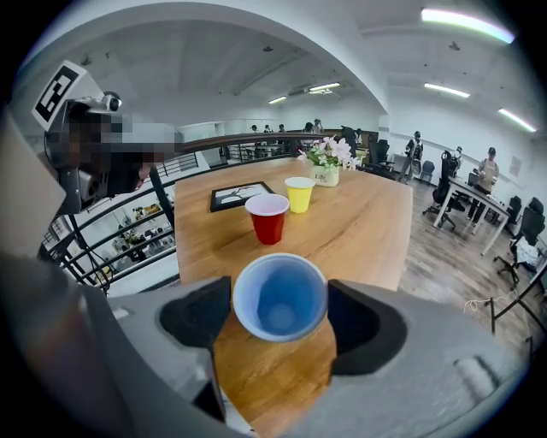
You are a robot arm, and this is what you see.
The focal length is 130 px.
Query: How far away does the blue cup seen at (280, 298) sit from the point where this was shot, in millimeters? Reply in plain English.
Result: The blue cup seen at (280, 298) lies at roughly 105 millimeters from the camera.
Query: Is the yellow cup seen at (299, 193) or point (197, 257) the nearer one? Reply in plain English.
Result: When the yellow cup seen at (299, 193) and point (197, 257) are compared by distance to the camera, the closer is point (197, 257).
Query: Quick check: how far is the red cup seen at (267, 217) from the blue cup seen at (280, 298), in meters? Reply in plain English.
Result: distance from the red cup seen at (267, 217) to the blue cup seen at (280, 298) is roughly 0.114 meters
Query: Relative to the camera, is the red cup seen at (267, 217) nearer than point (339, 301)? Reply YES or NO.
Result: NO
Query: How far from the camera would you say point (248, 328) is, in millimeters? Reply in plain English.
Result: Measured from the camera, point (248, 328) is 64 millimeters away.
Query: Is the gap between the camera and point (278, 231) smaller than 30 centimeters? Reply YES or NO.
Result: YES
